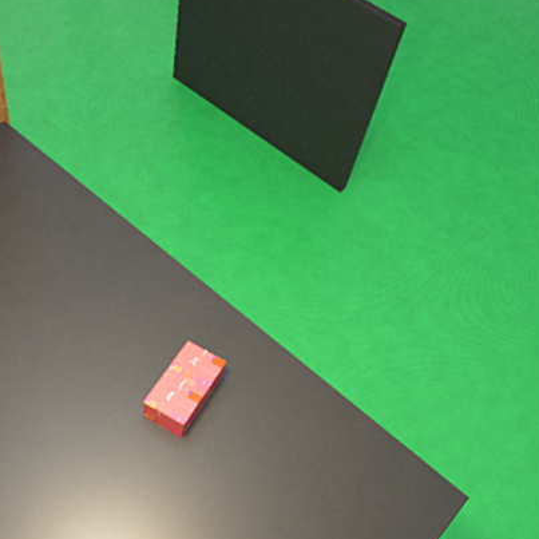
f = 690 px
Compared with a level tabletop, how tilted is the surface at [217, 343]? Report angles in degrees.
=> 0 degrees
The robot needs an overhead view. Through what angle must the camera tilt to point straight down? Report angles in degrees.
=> 41 degrees
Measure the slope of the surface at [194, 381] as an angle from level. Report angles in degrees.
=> 0 degrees
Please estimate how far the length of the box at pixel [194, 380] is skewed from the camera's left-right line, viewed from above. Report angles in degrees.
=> 63 degrees
